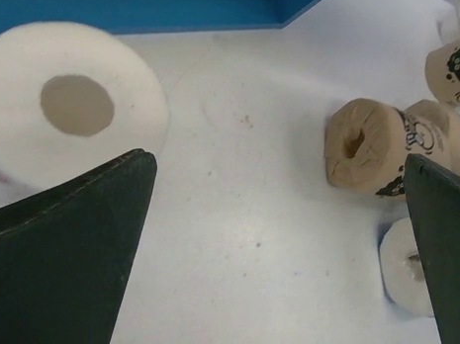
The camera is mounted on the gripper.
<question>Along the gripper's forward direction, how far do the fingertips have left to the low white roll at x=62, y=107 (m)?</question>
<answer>0.075 m</answer>
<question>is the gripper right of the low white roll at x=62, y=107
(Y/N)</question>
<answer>Y</answer>
